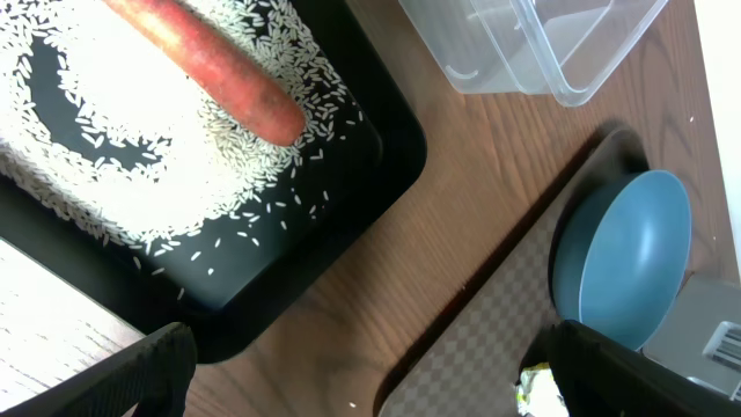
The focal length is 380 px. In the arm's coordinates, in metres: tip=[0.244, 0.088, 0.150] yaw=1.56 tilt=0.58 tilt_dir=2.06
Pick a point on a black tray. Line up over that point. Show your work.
Black tray: at (229, 311)
Spot straight below the gripper: (244, 221)
Offset right in the picture ≈ -0.012 m
Offset up in the picture ≈ -0.054 m
Picture right, in the arm's axes = (cos(yaw), sin(yaw)) = (cos(1.56), sin(1.56)) = (0.011, 1.000)
Picture up, in the arm's axes = (-sin(yaw), cos(yaw)) = (-1.000, 0.011)
Move = offset right · picture right + offset up · picture up = -0.012 · (0.011, 1.000) + (-0.054) · (-1.000, 0.011) = (0.054, -0.013) m
Goal = tip + move = (0.244, 0.088) + (0.054, -0.013) = (0.298, 0.075) m
Distance to move = √(0.054² + (-0.013)²) = 0.056 m
Lined up already (within 0.02 m)? 0.056 ≥ 0.02, so no
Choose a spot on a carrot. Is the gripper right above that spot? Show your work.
Carrot: at (252, 99)
Spot straight below the gripper: (244, 221)
Offset right in the picture ≈ 0.002 m
Offset up in the picture ≈ 0.070 m
Picture right, in the arm's axes = (cos(yaw), sin(yaw)) = (cos(1.56), sin(1.56)) = (0.011, 1.000)
Picture up, in the arm's axes = (-sin(yaw), cos(yaw)) = (-1.000, 0.011)
Move = offset right · picture right + offset up · picture up = 0.002 · (0.011, 1.000) + 0.070 · (-1.000, 0.011) = (-0.070, 0.003) m
Goal = tip + move = (0.244, 0.088) + (-0.070, 0.003) = (0.174, 0.091) m
Distance to move = √((-0.070)² + 0.003²) = 0.070 m
Lined up (within 0.02 m)? 0.070 ≥ 0.02, so no
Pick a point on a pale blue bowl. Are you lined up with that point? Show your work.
Pale blue bowl: at (623, 244)
Spot straight below the gripper: (244, 221)
Offset right in the picture ≈ 0.413 m
Offset up in the picture ≈ -0.066 m
Picture right, in the arm's axes = (cos(yaw), sin(yaw)) = (cos(1.56), sin(1.56)) = (0.011, 1.000)
Picture up, in the arm's axes = (-sin(yaw), cos(yaw)) = (-1.000, 0.011)
Move = offset right · picture right + offset up · picture up = 0.413 · (0.011, 1.000) + (-0.066) · (-1.000, 0.011) = (0.071, 0.412) m
Goal = tip + move = (0.244, 0.088) + (0.071, 0.412) = (0.315, 0.500) m
Distance to move = √(0.071² + 0.412²) = 0.418 m
Lined up (within 0.02 m)? 0.418 ≥ 0.02, so no
